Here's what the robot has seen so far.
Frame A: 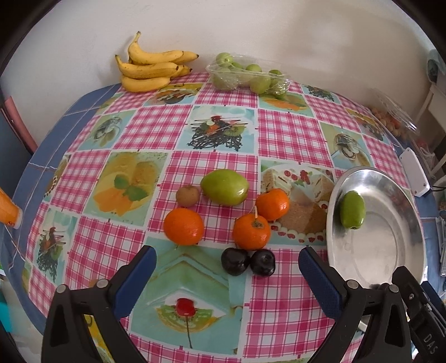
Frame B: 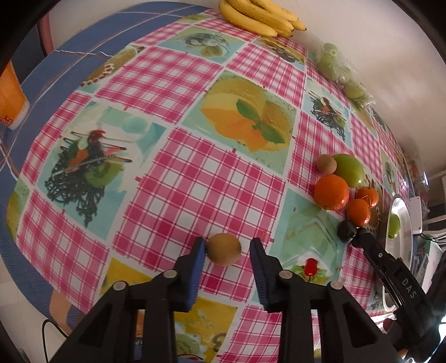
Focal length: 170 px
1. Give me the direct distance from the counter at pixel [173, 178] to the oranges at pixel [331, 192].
About 14.8 cm.
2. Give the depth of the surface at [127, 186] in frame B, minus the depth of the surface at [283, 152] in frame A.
-11.3 cm.
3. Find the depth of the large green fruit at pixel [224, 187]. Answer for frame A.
About 17.2 cm.
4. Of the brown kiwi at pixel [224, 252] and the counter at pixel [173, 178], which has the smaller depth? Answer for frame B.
The brown kiwi.
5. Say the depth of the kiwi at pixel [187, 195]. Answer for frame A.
About 17.9 cm.
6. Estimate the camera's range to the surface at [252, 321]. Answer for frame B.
About 12.5 cm.
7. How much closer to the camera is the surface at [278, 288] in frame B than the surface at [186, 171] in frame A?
15.0 cm.
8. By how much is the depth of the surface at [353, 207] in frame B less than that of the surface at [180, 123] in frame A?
10.0 cm.
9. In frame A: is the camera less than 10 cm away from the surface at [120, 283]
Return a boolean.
True
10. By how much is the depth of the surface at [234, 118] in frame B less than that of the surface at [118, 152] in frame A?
7.1 cm.
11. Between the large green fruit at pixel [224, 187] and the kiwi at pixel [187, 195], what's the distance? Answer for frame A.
About 4.1 cm.
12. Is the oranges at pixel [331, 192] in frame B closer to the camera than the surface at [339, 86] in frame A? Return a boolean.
True
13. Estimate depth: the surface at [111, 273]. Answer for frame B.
About 10.6 cm.
